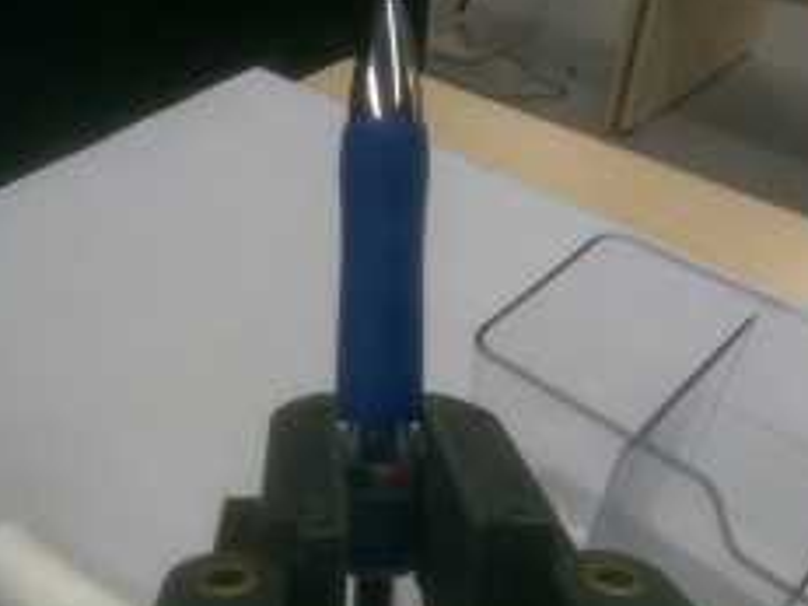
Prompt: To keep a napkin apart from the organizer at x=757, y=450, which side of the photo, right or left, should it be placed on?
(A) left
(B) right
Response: A

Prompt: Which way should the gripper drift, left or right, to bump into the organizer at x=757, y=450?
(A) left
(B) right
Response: B

